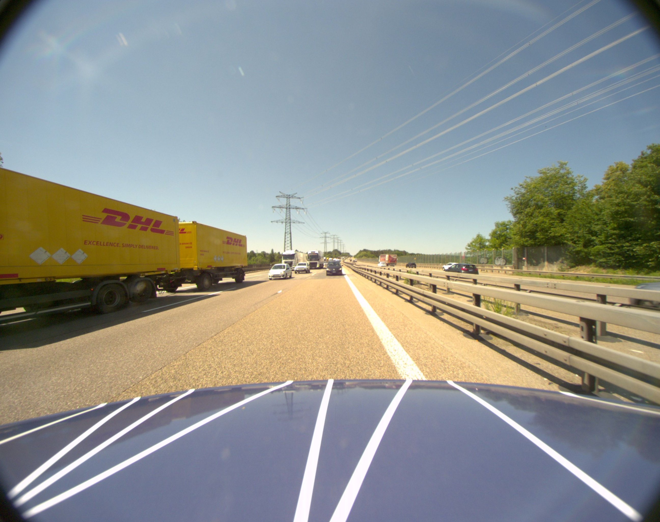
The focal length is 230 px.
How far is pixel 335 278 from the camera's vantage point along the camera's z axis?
21280mm

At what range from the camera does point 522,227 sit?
31.3 metres

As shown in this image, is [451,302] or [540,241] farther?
[540,241]

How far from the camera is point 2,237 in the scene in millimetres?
5400

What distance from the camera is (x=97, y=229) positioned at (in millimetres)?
7565

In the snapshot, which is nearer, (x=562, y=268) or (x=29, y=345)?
(x=29, y=345)

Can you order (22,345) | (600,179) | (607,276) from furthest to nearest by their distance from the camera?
(600,179) > (607,276) > (22,345)

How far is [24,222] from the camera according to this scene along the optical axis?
5765mm

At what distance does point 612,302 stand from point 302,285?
14.1 meters

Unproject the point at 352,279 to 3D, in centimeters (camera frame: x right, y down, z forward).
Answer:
(185, 139, 1996)

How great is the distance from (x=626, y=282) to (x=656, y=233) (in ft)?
17.5

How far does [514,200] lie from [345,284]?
30.8m

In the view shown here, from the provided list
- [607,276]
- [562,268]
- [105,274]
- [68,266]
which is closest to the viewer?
[68,266]

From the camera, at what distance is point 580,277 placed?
73.1 ft

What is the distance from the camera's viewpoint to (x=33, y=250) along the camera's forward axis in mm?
5942

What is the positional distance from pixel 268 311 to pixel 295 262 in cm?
3450

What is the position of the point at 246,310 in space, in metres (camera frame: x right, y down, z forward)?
(-3.01, 1.67, 8.20)

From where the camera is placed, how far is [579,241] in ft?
86.7

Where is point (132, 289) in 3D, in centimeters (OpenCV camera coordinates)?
(-756, 97, 880)

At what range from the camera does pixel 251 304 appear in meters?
9.38

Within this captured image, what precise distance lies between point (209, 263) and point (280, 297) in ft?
20.0

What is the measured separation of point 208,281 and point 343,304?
966 centimetres

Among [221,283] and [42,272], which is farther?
[221,283]
